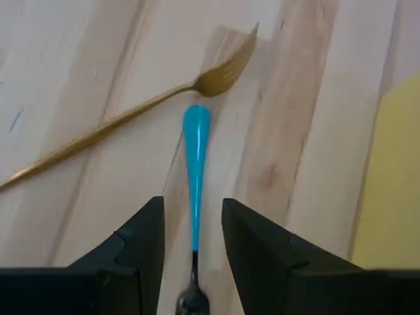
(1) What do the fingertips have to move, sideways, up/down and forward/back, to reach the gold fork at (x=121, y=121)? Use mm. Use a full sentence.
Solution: Relative to the jaws and in their own frame, the gold fork at (x=121, y=121) is 43 mm to the left, 14 mm up and 94 mm forward.
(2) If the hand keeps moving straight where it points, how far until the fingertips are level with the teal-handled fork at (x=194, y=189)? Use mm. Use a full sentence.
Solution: The teal-handled fork at (x=194, y=189) lies ahead of the gripper tips, along the gripper axis, by 75 mm.
